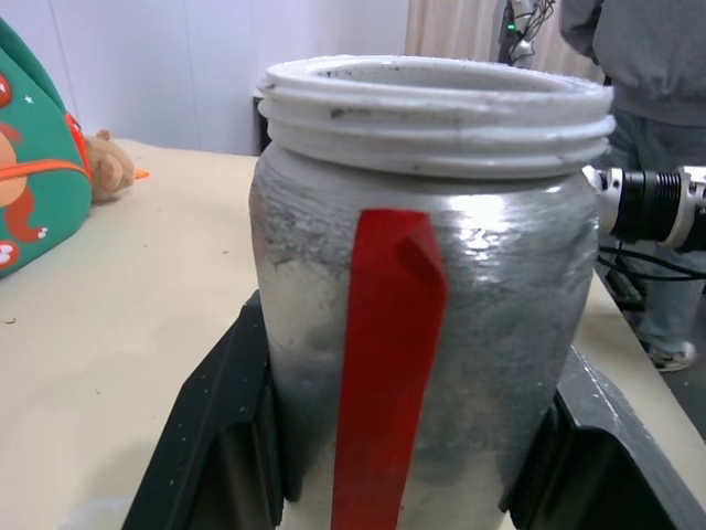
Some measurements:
**Depth of the spot at (606, 53) from the viewer?
[A] 89.2 cm
[B] 175.2 cm**
[A]

**Find the depth of the spot at (273, 466).
[A] 9.7 cm
[B] 4.3 cm
[C] 14.5 cm
[D] 6.5 cm**
[D]

**Say which is more distant from the camera: the spot at (541, 77) or the spot at (645, 193).
[A] the spot at (541, 77)
[B] the spot at (645, 193)**
[B]

**Distance of the spot at (417, 417) from the lens?
[A] 9.8 cm
[B] 3.1 cm
[C] 5.5 cm**
[C]

**More than 5 cm between the camera and the spot at (412, 60)?
[A] No
[B] Yes**
[B]

**Taking depth into account, what's the distance between the spot at (541, 77) and the spot at (606, 53)?
[A] 104.7 cm
[B] 62.3 cm**
[A]

**how far is it the spot at (645, 193) to the spot at (412, 60)
[A] 62.4 cm
[B] 29.4 cm**
[B]

**Estimate the camera's range to the spot at (453, 77).
[A] 7.4 cm
[B] 14.6 cm**
[A]

